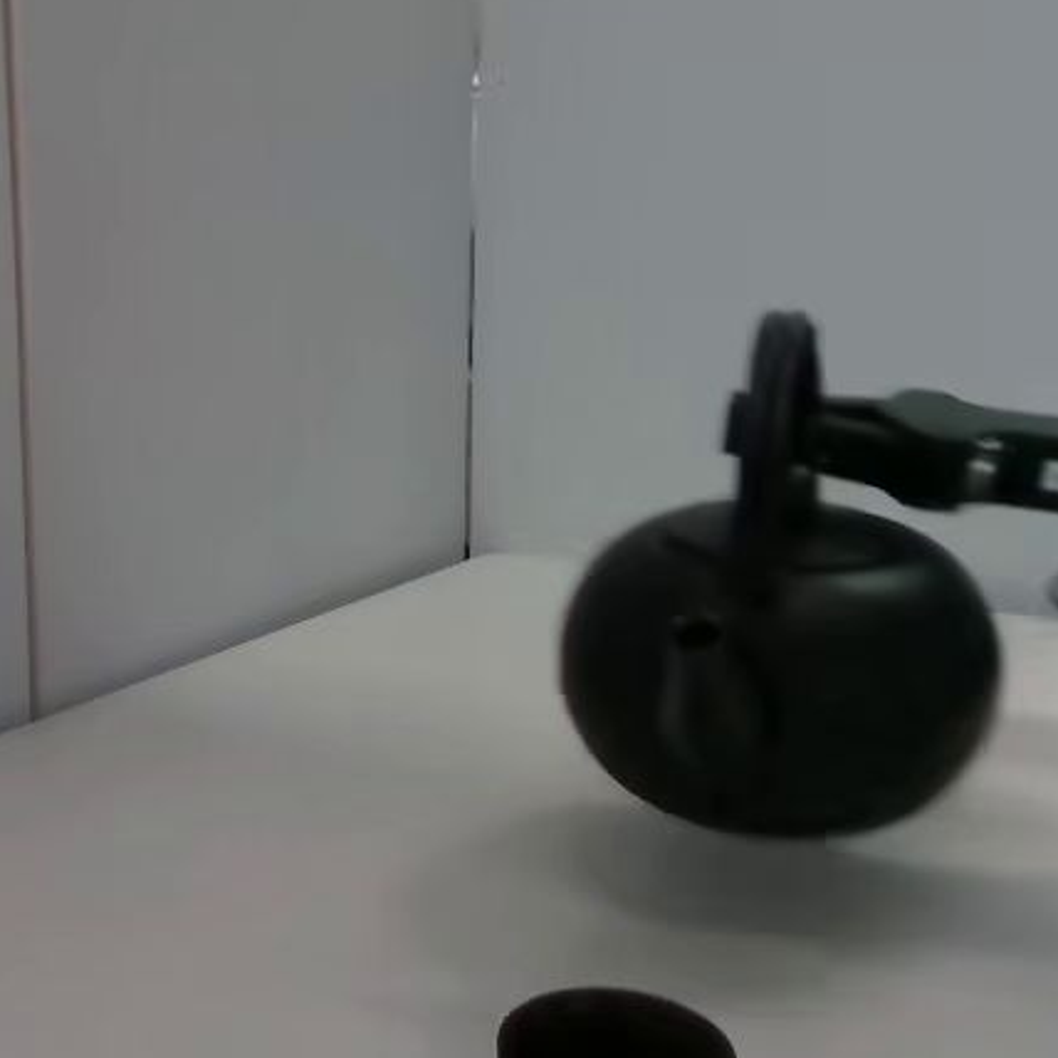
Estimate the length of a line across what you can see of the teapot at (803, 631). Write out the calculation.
Actual size ≈ 15.4 cm
Edges: (676, 814), (964, 401)
Size in pixels = √((964 − 676)² + (814 − 401)²) = 504 px
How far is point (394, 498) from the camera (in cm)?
89.9
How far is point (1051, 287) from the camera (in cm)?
79.3
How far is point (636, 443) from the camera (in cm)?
92.4
